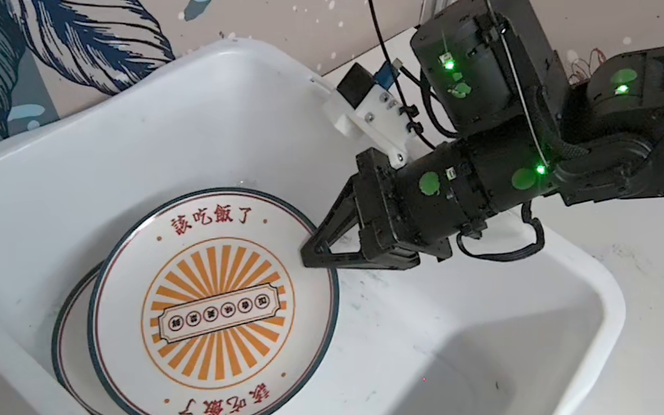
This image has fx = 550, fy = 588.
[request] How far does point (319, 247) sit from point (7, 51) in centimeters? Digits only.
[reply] 29.4
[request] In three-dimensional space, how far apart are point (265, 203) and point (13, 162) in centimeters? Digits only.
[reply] 17.7
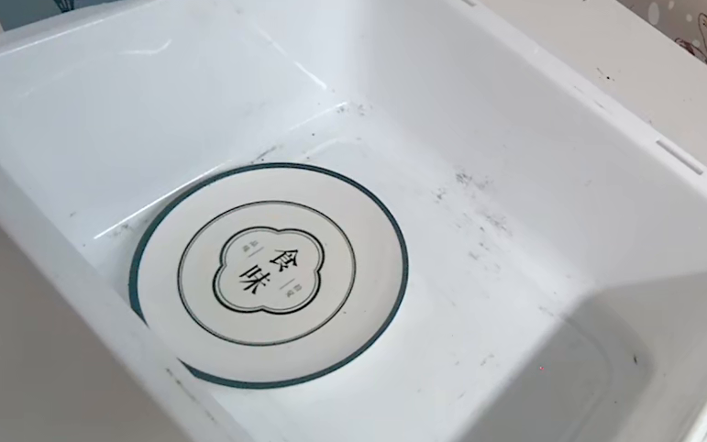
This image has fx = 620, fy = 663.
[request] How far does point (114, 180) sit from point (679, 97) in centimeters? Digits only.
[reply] 55.3
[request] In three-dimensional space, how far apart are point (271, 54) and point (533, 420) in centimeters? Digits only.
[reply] 32.8
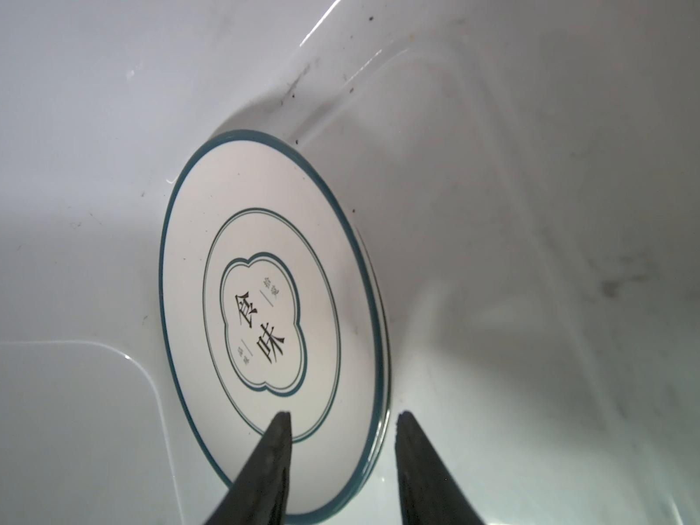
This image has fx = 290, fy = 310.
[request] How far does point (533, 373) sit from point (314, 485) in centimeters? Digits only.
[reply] 11.1
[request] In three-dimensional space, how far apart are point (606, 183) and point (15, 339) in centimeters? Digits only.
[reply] 27.0
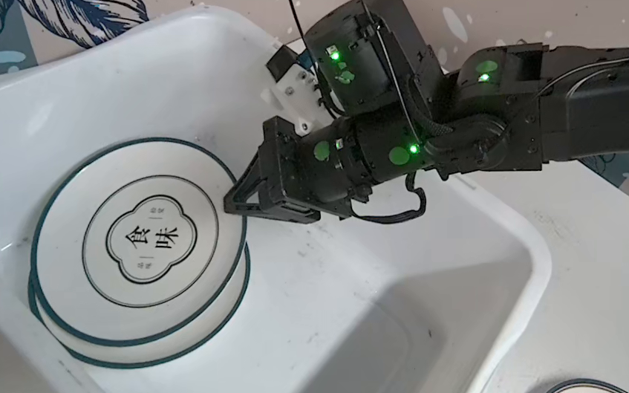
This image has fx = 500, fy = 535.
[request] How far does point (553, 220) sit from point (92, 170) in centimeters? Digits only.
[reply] 54.3
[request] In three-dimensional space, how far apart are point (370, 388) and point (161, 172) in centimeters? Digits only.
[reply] 28.9
